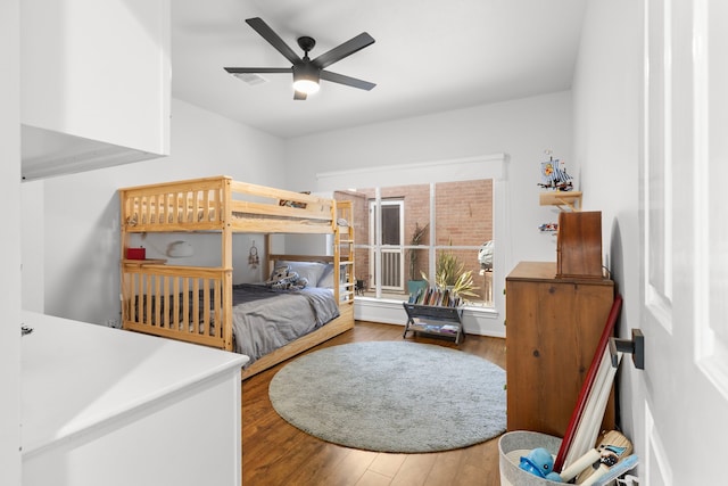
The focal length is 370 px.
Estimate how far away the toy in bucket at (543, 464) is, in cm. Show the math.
Endpoints: (518, 463), (562, 479)
Real span: about 16.4 cm
Span in the image = sqrt((562 - 518)^2 + (479 - 463)^2) = 47 px
Depth = focal length * real span / span in the image = 370 * 16.4 / 47 = 129.1 cm
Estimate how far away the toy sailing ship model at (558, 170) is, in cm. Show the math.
Endpoints: (550, 151), (550, 189)
Real span: about 27.4 cm
Span in the image = 189 - 151 = 38 px
Depth = focal length * real span / span in the image = 370 * 27.4 / 38 = 266.8 cm
